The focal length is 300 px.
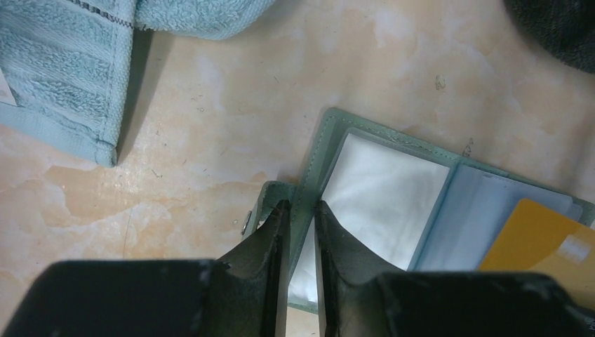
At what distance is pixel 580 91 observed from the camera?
0.16m

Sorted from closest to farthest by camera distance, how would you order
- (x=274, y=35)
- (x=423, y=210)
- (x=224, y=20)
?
1. (x=224, y=20)
2. (x=274, y=35)
3. (x=423, y=210)

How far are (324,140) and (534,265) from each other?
10.7 centimetres

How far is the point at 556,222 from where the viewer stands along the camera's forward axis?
0.416ft

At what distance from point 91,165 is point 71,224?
0.103ft

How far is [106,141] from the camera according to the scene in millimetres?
131

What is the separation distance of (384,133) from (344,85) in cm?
3.1

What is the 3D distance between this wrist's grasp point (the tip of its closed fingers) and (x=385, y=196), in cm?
4.3

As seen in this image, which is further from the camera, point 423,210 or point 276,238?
point 423,210

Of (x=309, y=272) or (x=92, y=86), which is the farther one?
(x=309, y=272)

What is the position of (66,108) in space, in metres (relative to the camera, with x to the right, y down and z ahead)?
(-0.094, -0.024, 0.119)

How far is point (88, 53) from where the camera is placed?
11.8 centimetres

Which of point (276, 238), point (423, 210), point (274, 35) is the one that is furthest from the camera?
point (423, 210)

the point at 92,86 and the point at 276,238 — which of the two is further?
the point at 92,86

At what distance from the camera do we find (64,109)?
0.393ft

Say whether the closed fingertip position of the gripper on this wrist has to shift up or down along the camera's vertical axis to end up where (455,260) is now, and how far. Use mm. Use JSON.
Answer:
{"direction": "down", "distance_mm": 30}

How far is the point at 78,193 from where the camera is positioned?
0.469ft

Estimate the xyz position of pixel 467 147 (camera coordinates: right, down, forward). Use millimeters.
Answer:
(87, -11, 158)

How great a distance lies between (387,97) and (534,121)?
0.271 feet

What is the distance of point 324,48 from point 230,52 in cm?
4.4

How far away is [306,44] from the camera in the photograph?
141 millimetres

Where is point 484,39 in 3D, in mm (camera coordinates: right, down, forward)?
(90, -64, 149)

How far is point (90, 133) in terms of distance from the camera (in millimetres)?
128

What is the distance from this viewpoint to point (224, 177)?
0.487 feet

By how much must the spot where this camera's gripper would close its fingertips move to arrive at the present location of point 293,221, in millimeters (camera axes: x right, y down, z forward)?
(-5, 7, 4)

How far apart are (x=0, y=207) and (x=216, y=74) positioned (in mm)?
119

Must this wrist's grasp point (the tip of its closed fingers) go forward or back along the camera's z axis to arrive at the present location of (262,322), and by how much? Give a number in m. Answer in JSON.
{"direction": "back", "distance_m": 0.093}
